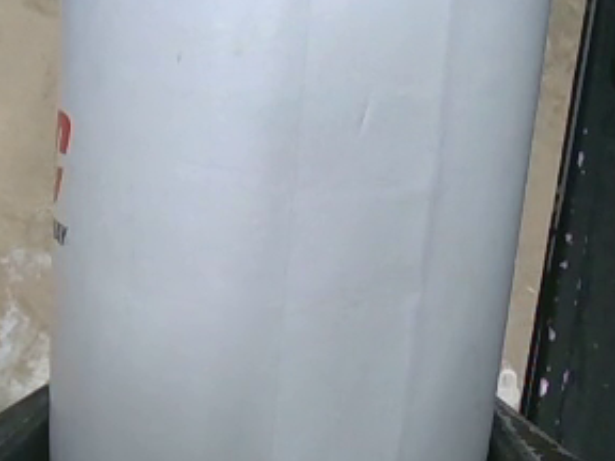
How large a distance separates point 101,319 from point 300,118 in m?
0.032

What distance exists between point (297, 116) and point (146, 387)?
0.110 ft

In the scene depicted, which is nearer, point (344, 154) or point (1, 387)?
point (344, 154)

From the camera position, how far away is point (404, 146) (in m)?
0.087

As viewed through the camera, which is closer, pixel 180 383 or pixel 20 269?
pixel 180 383

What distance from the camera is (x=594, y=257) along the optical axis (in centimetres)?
36.9

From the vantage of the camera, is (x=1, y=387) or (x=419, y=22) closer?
(x=419, y=22)

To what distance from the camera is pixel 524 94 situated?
0.098 meters

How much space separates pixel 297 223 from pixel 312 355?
14 mm

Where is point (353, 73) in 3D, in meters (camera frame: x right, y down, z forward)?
(0.005, -0.016, 0.084)

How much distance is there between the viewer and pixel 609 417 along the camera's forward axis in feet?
1.105

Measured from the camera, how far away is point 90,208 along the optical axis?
9.4cm

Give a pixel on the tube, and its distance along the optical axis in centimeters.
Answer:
(302, 242), 8.6 centimeters

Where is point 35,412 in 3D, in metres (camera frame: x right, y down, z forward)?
(-0.040, 0.027, 0.122)

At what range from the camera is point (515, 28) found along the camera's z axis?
3.69 inches

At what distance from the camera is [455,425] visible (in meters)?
0.098

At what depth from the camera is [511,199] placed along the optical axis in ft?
0.329
